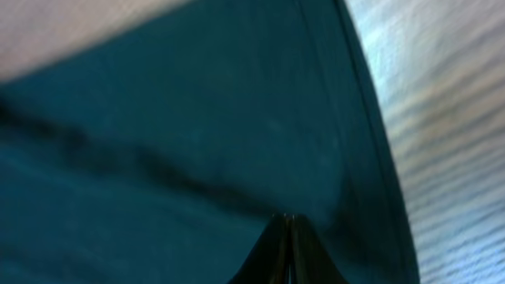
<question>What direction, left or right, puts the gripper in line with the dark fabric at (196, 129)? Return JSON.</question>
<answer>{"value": "left"}</answer>
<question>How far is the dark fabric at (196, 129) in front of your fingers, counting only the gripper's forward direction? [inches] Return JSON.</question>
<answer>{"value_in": 4.0}</answer>
